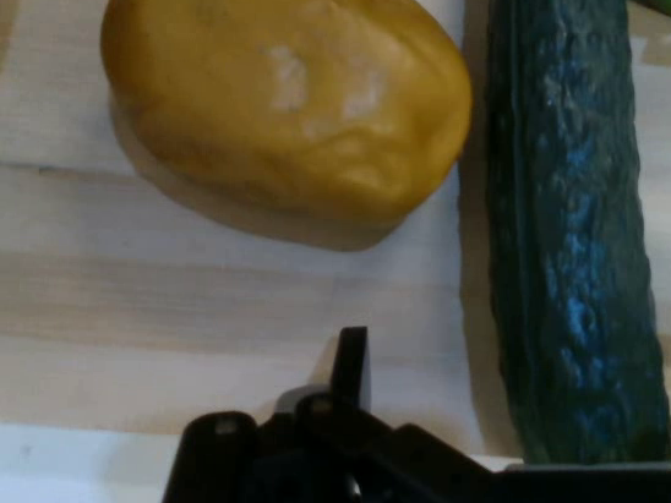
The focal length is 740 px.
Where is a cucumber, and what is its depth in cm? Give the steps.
Location: (569, 267)
Opposite edges: (487, 203), (637, 187)
Size in the image = √((637 − 487)² + (203 − 187)²) = 151 px
Real size ≈ 3.6 cm
Depth = focal length × real size / size in the image = 740 × 3.6 / 151 = 17.6 cm
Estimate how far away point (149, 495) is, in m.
0.192
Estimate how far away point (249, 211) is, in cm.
20.8
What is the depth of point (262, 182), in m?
0.167
